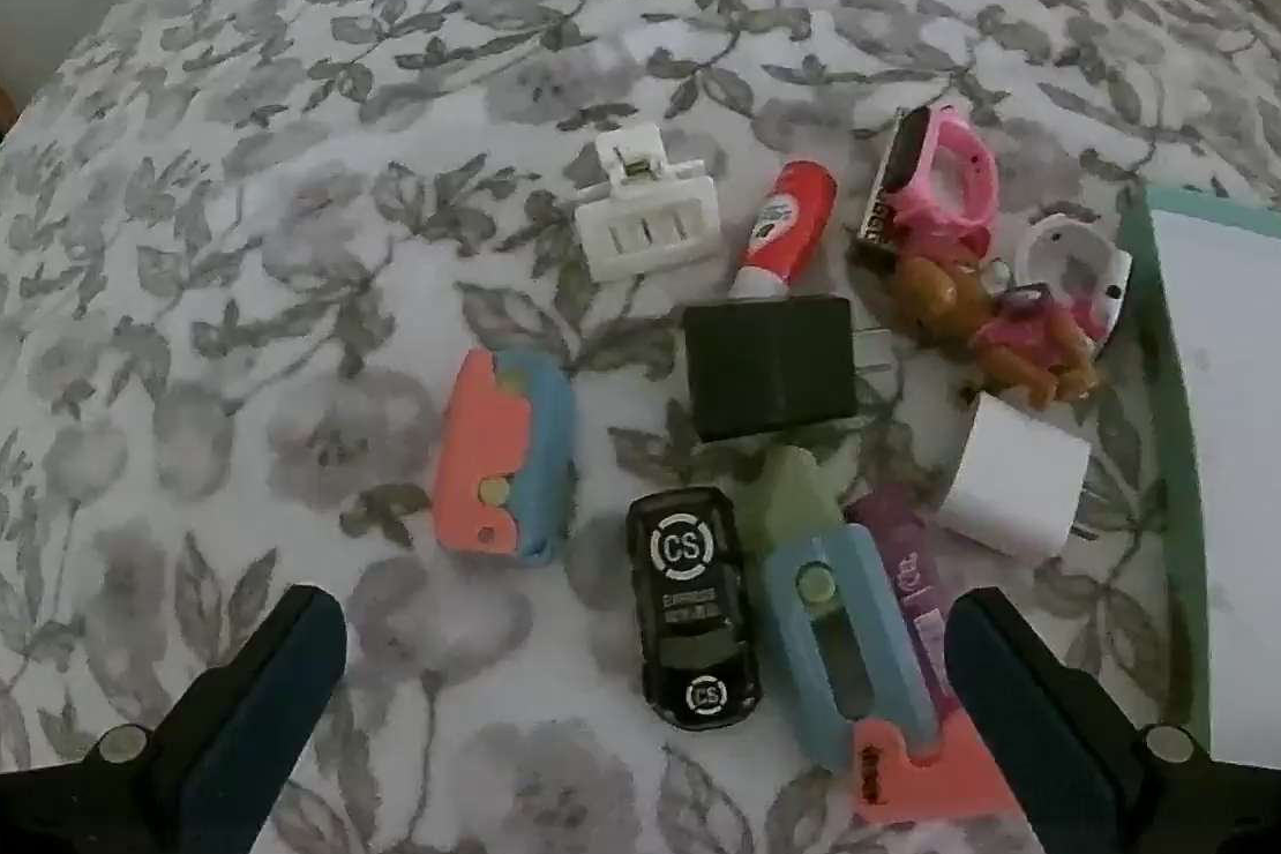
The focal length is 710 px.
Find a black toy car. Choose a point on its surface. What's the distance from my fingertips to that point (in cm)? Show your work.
Where the fingertips would meet: pixel (639, 575), depth ≈ 13.1 cm
Black toy car: pixel (679, 537), depth ≈ 19.8 cm
Ahead = object depth - fingertip depth = 19.8 - 13.1 = 6.7 cm
Right of the fingertips ≈ 1.1 cm
Down from the fingertips ≈ 0.7 cm
Distance = sqrt(ahead^2 + right^2 + down^2) = sqrt(6.7^2 + 1.1^2 + 0.7^2) = 6.8 cm
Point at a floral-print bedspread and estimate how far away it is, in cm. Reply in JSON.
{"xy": [185, 334], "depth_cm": 28.9}
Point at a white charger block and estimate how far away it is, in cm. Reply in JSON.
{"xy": [1019, 474], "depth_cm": 19.3}
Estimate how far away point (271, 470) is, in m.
0.25
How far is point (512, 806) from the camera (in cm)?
19.1
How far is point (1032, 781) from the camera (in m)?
0.07
